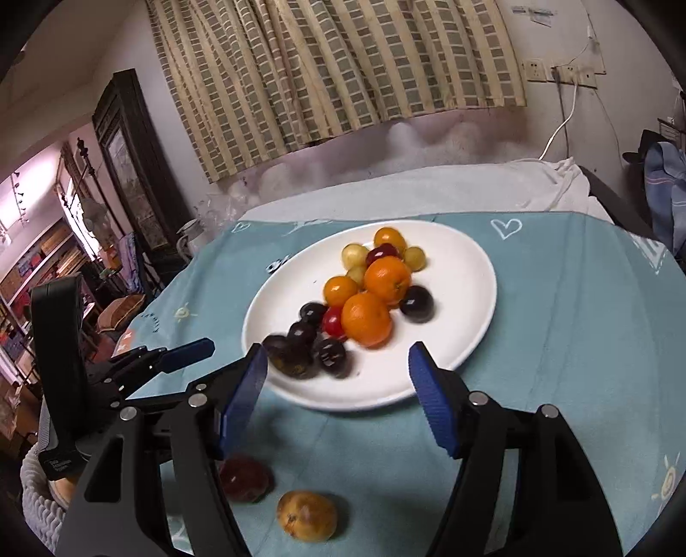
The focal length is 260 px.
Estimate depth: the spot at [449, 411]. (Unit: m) 0.070
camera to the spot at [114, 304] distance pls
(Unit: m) 1.475
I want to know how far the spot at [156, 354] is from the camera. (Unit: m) 0.171
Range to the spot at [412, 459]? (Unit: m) 0.141
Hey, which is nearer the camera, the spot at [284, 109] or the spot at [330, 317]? spot at [330, 317]
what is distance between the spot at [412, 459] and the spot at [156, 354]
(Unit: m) 0.209
